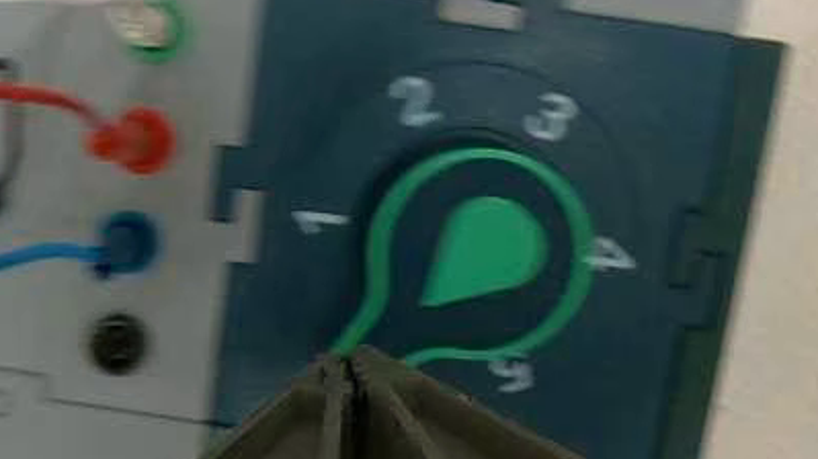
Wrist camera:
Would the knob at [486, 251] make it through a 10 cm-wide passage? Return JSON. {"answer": true}
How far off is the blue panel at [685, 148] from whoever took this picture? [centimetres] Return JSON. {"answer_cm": 18.6}
